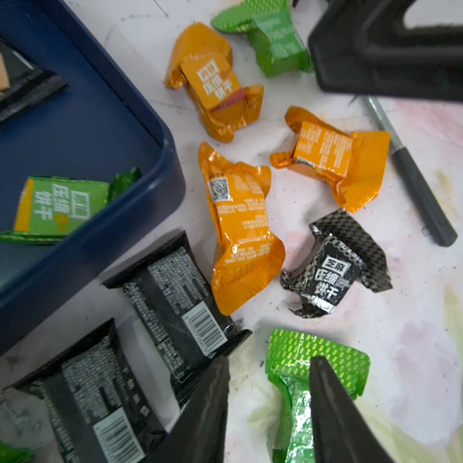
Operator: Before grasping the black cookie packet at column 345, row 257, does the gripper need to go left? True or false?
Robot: false
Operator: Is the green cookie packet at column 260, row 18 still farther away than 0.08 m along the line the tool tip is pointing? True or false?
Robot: true
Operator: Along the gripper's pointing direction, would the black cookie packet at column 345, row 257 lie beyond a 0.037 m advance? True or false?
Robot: true
